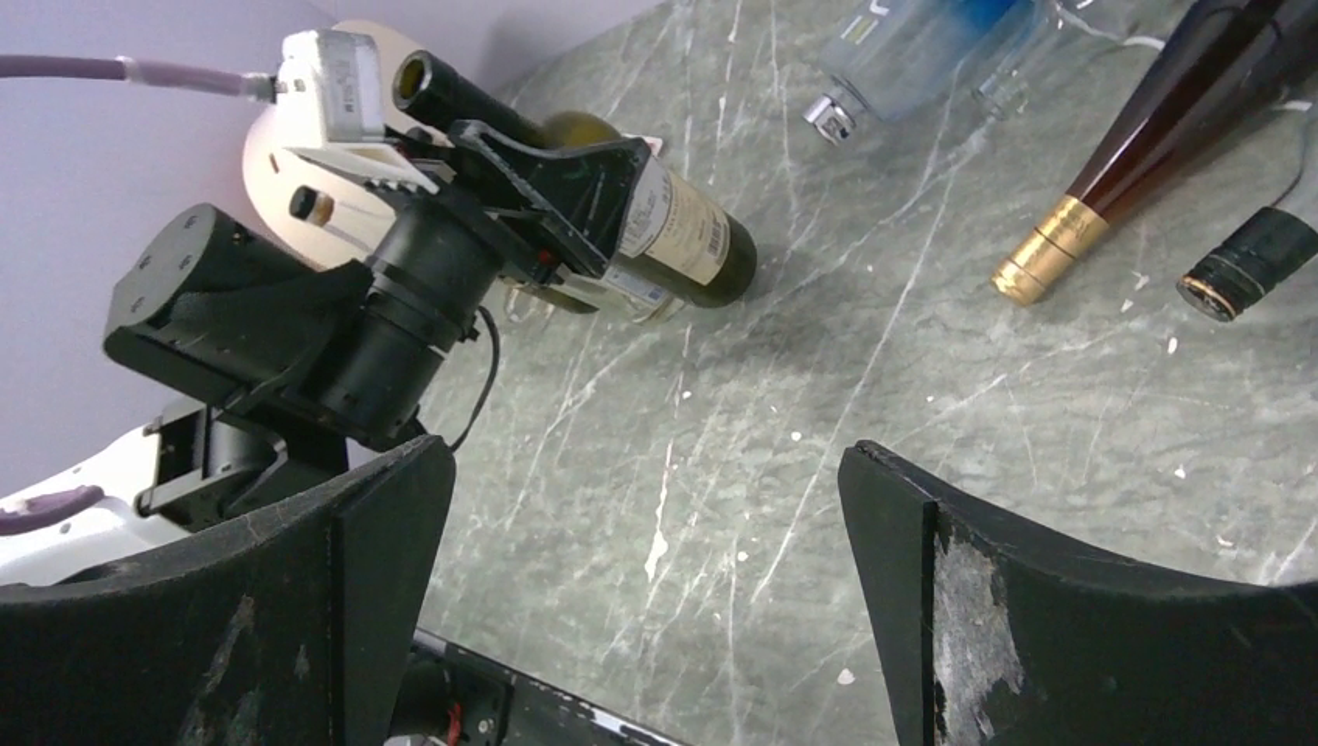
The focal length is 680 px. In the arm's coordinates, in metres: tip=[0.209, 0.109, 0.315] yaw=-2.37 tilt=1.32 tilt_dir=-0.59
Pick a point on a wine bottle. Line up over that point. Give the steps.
Wine bottle: at (1237, 55)
Going straight down, the gripper lands at: (1014, 562)
Offset right in the image ~ 0.154 m
Offset up in the image ~ 0.224 m
Image right, in the arm's axes = (cos(yaw), sin(yaw)) = (cos(-2.37), sin(-2.37)) = (-0.717, -0.697)
Image up, in the arm's axes = (-sin(yaw), cos(yaw)) = (0.697, -0.717)
Move = offset right * image right + offset up * image up = 0.154 * (-0.717, -0.697) + 0.224 * (0.697, -0.717) = (0.046, -0.268) m
New position = tip + move = (0.209, 0.109) + (0.046, -0.268) = (0.255, -0.159) m
Length of the move = sqrt(0.046**2 + (-0.268)**2) = 0.272 m
Lined up to begin with (within 0.02 m)? 0.272 >= 0.02, so no
